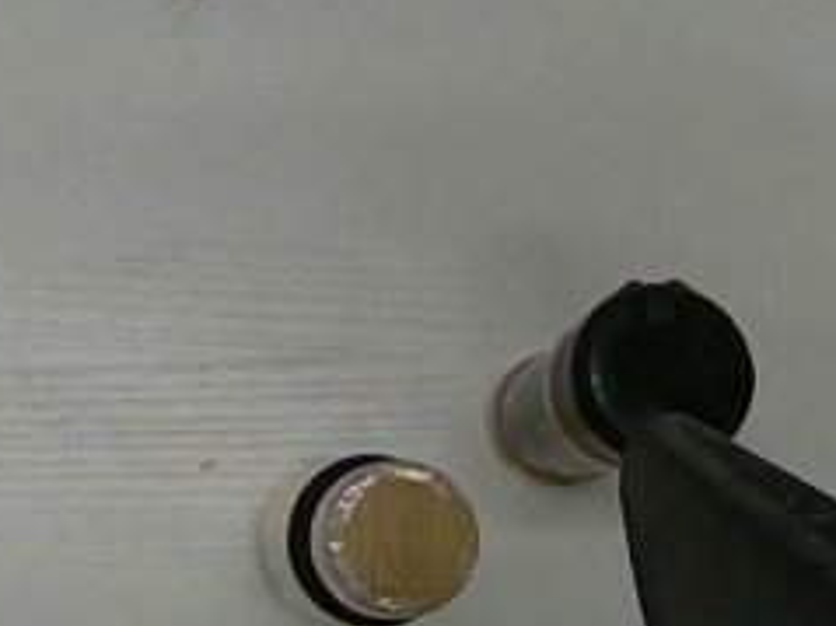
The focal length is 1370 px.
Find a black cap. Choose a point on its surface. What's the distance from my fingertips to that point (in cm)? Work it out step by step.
Where the fingertips would meet: at (218, 441), depth: about 14.9 cm
Black cap: at (659, 351), depth: about 29.7 cm
Forward = object depth - fingertip depth = 29.7 - 14.9 = 14.8 cm
Right of the fingertips: about 9.0 cm
Down from the fingertips: about -0.2 cm
Straight-line distance = sqrt(forward^2 + right^2 + down^2) = sqrt(14.8^2 + 9.0^2 + (-0.2)^2) = 17.3 cm
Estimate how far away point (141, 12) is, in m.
0.42
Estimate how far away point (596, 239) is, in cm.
40.9
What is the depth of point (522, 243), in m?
0.41
